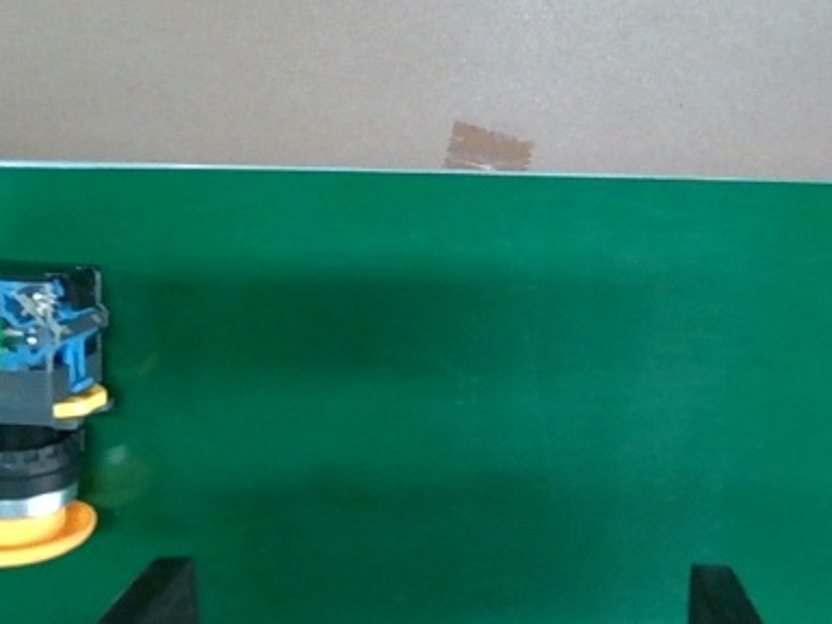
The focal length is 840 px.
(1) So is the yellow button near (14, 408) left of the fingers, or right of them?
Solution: My answer: left.
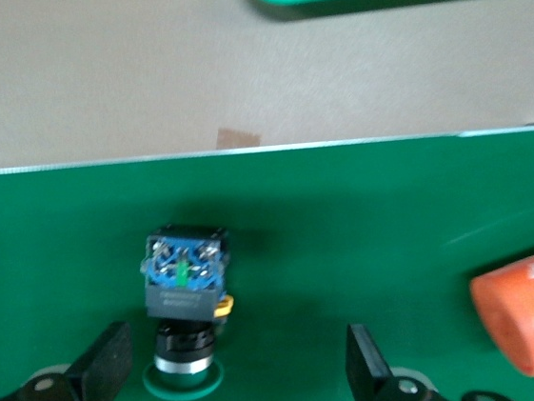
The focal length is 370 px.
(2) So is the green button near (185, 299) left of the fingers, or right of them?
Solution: My answer: left.
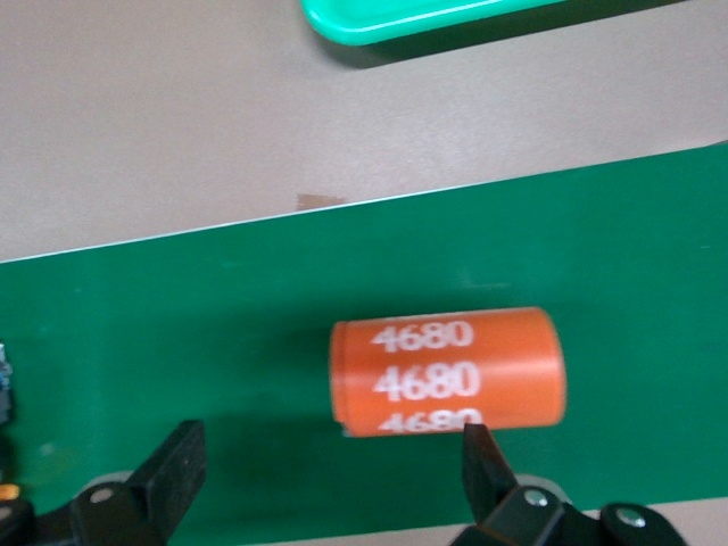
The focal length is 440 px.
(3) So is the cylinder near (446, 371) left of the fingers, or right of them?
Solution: My answer: right.
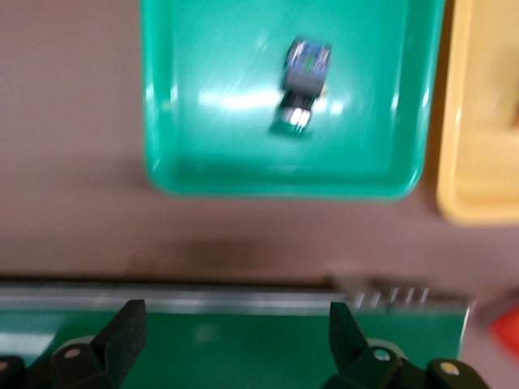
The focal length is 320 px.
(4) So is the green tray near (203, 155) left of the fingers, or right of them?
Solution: My answer: left.
